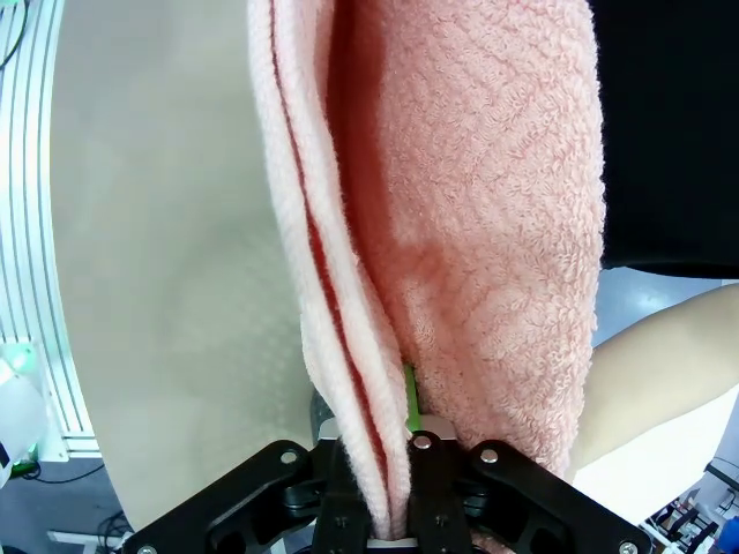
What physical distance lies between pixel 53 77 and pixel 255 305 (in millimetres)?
402

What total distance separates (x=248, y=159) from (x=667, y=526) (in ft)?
13.333

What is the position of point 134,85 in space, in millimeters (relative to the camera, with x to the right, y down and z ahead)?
(-281, -236, 400)

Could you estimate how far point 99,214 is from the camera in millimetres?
423

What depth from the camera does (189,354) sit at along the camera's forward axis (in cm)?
49.7

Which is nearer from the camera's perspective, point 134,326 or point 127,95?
point 127,95

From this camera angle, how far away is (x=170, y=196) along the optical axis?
0.447 metres

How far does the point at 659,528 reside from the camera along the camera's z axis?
2.514 m

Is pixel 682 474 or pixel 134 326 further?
pixel 682 474

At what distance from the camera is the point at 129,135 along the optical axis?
414 millimetres

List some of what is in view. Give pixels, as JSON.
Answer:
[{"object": "towel", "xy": [450, 231]}]

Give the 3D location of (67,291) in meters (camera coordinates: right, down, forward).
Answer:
(-0.382, 0.008, 0.428)

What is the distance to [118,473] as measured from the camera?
1.637 ft

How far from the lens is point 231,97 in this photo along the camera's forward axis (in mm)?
441

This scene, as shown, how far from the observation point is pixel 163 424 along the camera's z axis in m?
0.505

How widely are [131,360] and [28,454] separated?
1.346 ft

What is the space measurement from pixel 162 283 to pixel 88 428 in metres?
0.389

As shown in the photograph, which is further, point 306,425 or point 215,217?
point 306,425
